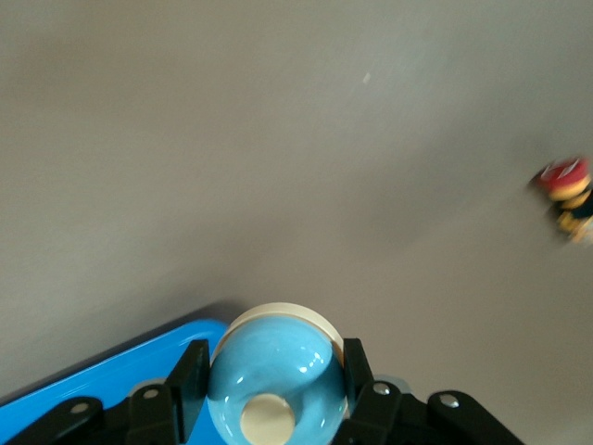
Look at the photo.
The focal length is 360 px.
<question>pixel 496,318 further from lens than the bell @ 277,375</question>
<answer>Yep.</answer>
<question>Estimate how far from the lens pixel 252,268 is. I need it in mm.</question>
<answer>The depth is 353 mm.</answer>
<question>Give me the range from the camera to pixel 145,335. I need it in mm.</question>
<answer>354 mm from the camera.</answer>
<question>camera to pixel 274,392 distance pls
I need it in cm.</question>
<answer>Looks like 13.0 cm.</answer>
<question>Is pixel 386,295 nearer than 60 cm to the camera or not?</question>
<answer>Yep.</answer>
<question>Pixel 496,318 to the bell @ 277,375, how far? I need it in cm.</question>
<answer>Around 33.0 cm, point to point.</answer>
